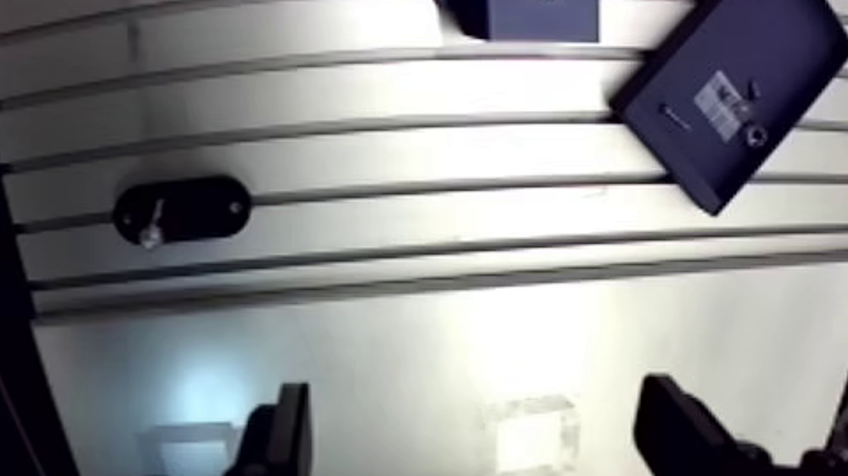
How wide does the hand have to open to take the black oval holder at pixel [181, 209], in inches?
1.9 inches

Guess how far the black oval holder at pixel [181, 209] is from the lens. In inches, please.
18.8 inches

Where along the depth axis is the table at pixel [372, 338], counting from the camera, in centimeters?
53.8 centimeters

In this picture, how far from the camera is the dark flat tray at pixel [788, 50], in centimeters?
45.1 centimeters

